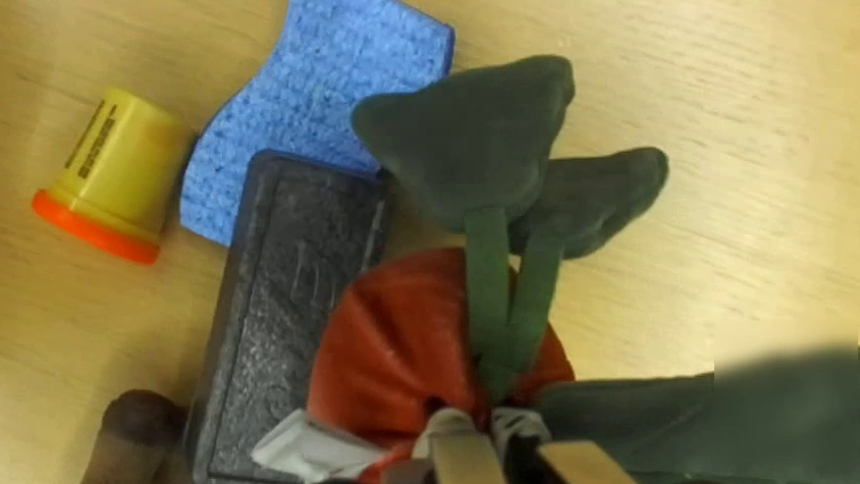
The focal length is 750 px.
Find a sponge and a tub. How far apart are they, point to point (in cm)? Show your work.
Sponge: at (315, 85), depth ≈ 26.3 cm
Tub: at (126, 167), depth ≈ 27.9 cm
Offset in the image plane ≈ 7.5 cm
Depth offset = 27.9 - 26.3 = 1.6 cm
Total distance = √(offset in the image plane² + depth offset²) = √(7.5² + 1.6²) = 7.7 cm
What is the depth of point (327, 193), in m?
0.266
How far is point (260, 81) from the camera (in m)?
0.265
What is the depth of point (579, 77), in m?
0.289
